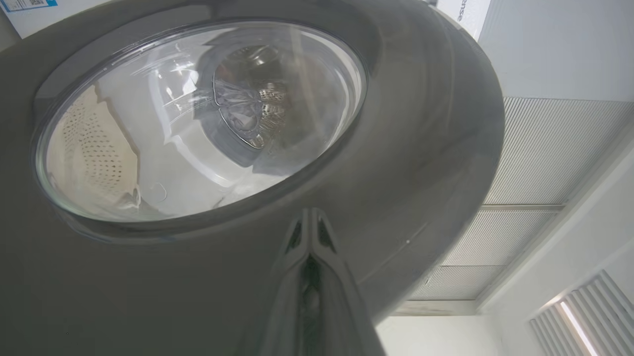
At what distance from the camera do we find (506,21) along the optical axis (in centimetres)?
99.7

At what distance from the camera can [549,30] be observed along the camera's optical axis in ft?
3.320

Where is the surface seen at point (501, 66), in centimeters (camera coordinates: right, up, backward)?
(87.8, 50.6, -111.6)

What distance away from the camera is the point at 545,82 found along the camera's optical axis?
3.818 ft

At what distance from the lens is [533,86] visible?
1180mm

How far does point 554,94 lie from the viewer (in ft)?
3.953

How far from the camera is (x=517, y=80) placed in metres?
1.164

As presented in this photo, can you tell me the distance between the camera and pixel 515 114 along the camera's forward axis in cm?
126.9

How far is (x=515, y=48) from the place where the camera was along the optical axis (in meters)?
1.066

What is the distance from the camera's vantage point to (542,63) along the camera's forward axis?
1.107 meters
